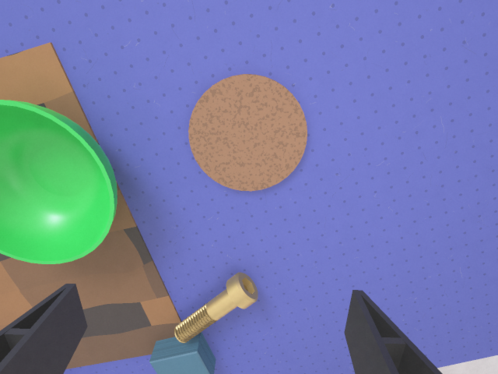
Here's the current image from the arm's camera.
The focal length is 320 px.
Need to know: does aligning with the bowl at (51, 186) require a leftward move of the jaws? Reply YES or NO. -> YES
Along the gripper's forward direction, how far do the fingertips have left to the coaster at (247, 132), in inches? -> Approx. 7.0 in
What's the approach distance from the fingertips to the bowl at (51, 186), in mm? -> Approx. 176 mm
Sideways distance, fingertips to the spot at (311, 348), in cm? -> Right: 7.7 cm
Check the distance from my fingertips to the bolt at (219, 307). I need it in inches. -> Approx. 8.7 in
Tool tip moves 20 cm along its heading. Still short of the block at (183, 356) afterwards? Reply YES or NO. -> NO
